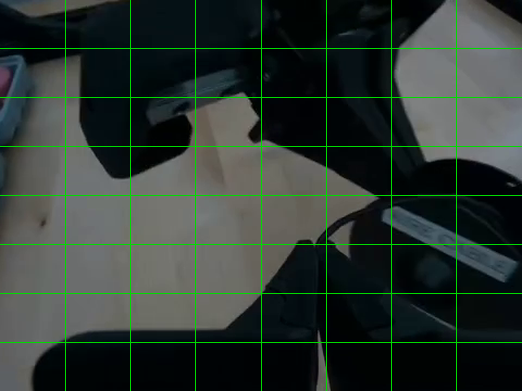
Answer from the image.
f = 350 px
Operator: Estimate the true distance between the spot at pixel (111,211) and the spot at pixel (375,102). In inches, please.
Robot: 7.8 in
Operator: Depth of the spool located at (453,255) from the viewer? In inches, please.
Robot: 4.8 in
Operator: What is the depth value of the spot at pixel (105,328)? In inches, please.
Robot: 8.1 in
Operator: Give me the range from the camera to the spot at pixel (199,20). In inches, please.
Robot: 3.7 in
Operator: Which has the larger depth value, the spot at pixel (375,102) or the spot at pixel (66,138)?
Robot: the spot at pixel (66,138)
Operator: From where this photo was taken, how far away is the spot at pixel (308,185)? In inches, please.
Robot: 10.0 in
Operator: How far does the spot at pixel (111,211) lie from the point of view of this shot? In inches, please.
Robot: 10.2 in
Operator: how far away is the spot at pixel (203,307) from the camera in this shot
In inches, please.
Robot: 8.1 in
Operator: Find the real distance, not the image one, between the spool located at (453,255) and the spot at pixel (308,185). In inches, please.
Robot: 5.5 in
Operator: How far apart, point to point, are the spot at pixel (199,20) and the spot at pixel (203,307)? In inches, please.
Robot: 6.2 in
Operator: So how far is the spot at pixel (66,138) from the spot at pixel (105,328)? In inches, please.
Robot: 7.2 in
